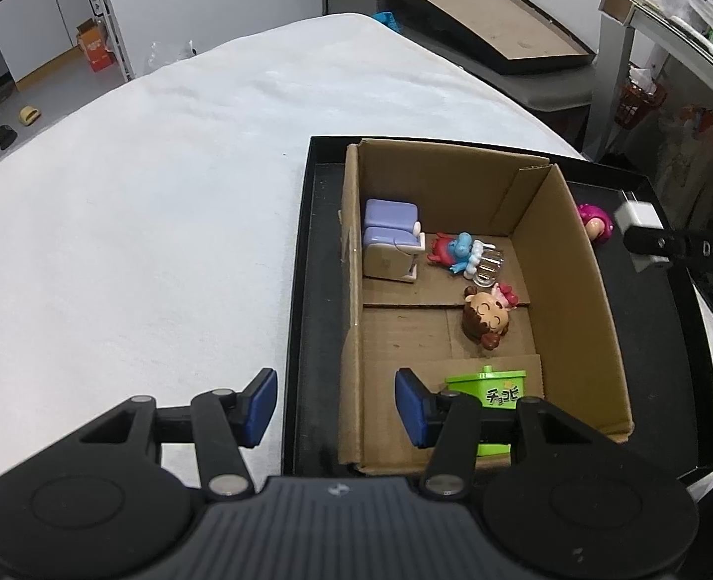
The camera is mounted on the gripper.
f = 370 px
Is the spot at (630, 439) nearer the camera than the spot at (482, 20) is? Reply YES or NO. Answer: YES.
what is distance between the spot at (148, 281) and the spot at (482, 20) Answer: About 80 cm.
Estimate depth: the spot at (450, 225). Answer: About 31 cm.
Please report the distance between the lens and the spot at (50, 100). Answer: About 129 cm.
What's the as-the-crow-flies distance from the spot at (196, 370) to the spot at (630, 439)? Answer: About 37 cm.
